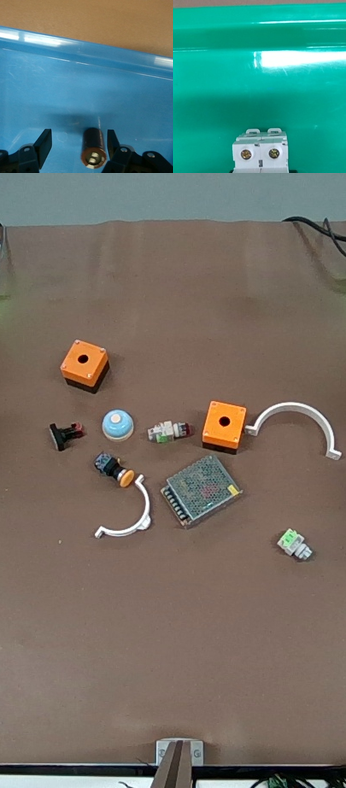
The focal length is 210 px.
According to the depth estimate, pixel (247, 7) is 138 millimeters from the camera.
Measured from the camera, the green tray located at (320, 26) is 143 millimeters away.
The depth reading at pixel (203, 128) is 178 millimeters.
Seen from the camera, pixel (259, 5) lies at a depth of 138 millimeters.
